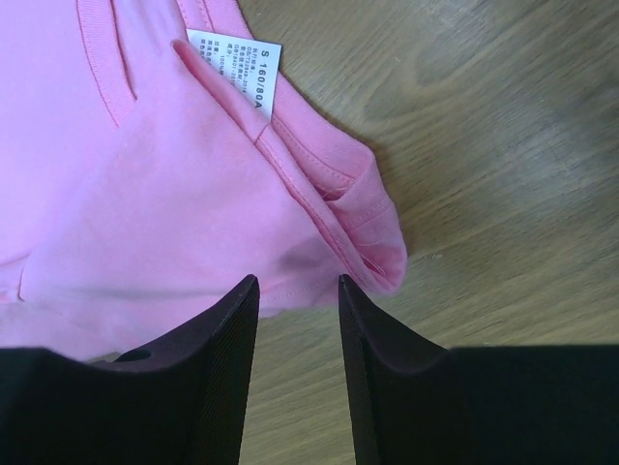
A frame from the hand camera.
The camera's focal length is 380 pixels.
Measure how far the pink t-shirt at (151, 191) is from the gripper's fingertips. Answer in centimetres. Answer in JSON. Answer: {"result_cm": 8.7}
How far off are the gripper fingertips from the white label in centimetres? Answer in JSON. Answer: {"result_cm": 9.2}
